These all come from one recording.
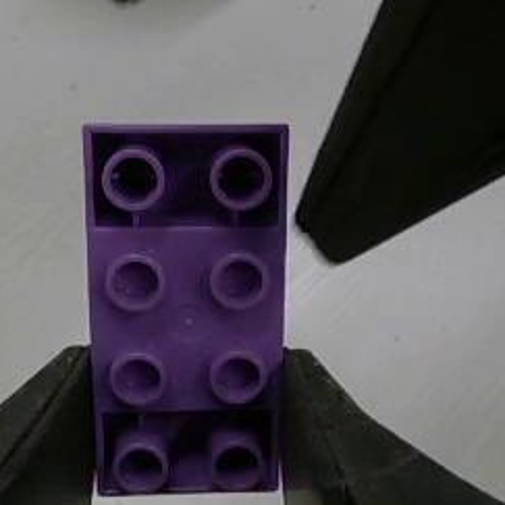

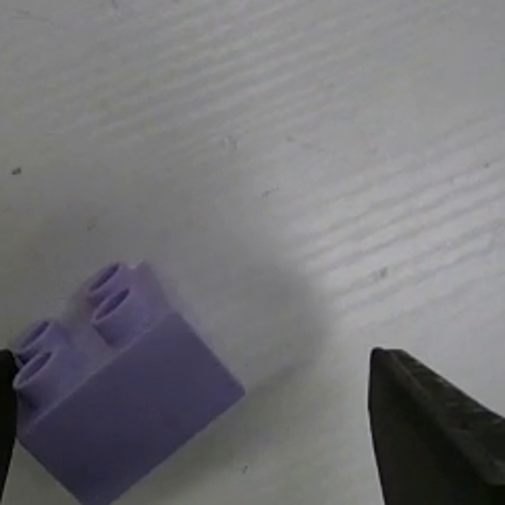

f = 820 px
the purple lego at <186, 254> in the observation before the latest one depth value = 5.2 in
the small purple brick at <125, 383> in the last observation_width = 1.3 in
